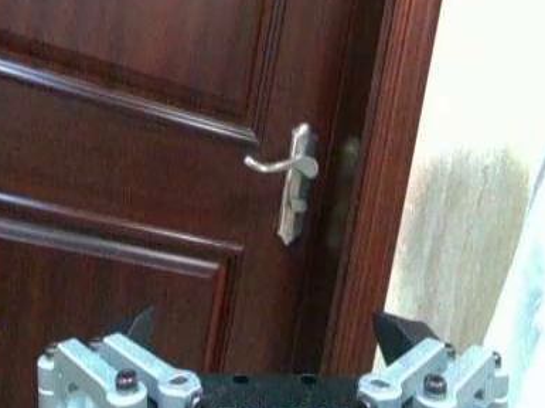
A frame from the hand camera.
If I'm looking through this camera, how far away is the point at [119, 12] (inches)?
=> about 25.2 in
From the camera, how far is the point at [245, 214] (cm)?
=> about 74.0 cm
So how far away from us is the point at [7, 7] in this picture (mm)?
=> about 594 mm
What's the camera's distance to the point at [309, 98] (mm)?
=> about 746 mm
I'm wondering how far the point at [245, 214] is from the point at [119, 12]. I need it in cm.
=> about 29.9 cm
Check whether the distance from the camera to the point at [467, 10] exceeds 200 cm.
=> no
